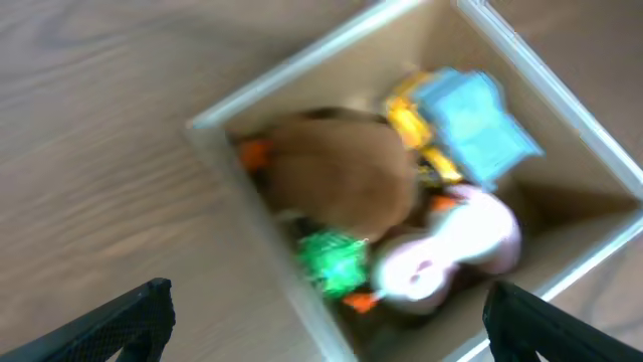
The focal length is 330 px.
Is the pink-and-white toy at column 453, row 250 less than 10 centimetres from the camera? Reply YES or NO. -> NO
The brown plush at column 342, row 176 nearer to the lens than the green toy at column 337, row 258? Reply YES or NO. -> YES
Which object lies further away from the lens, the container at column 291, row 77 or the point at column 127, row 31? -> That would be the point at column 127, row 31.
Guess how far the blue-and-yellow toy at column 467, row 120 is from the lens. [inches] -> I'd estimate 8.4 inches.
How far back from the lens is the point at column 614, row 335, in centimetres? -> Estimated at 24.8 centimetres.
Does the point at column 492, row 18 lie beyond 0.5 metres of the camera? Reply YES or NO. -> NO
